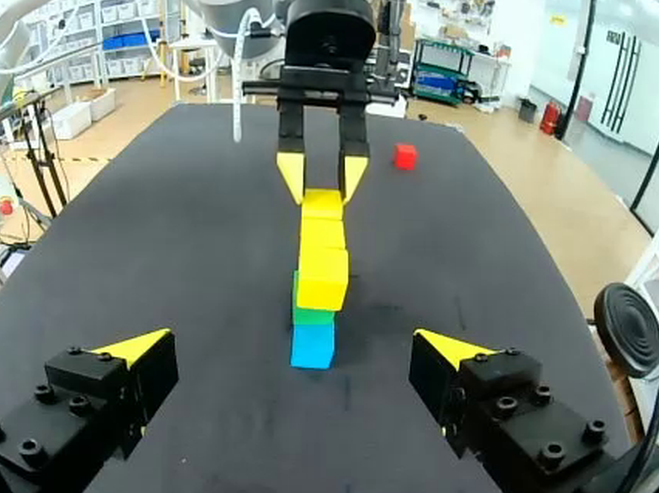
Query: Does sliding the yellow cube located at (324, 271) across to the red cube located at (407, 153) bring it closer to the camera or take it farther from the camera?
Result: farther
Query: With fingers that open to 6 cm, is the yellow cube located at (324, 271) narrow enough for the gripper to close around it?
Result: Yes
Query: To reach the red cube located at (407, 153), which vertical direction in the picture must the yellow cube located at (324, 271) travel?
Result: up
